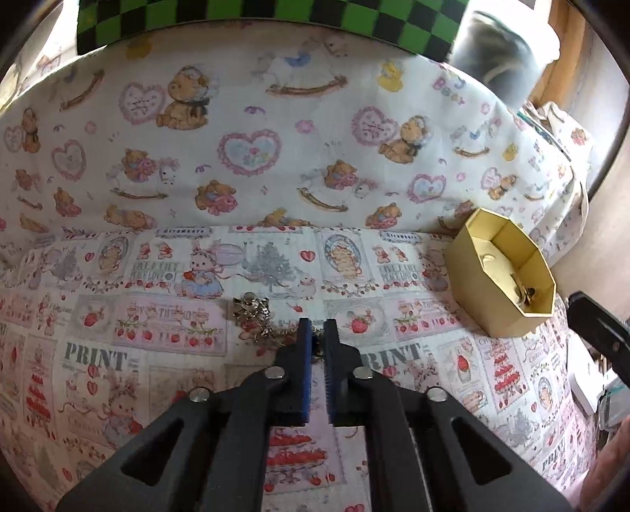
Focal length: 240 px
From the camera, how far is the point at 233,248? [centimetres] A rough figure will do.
16 cm
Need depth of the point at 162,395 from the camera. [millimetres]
92 mm
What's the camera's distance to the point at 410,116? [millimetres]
118 mm
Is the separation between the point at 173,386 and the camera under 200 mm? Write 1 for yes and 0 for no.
1
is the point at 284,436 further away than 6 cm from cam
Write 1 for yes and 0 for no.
1
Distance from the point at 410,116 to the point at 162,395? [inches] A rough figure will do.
8 in
